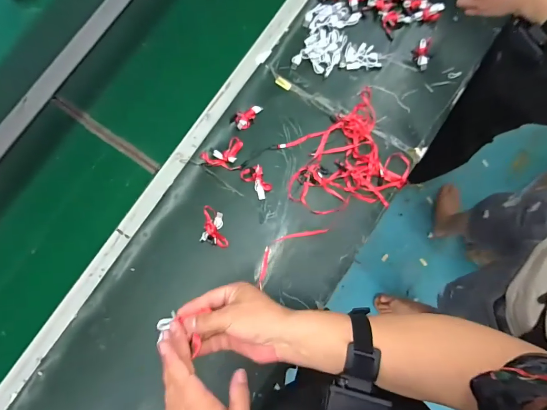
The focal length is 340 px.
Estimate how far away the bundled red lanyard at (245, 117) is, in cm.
74.7
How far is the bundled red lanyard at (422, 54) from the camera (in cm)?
76.5
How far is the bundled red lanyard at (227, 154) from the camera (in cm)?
73.6
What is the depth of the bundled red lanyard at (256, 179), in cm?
72.6
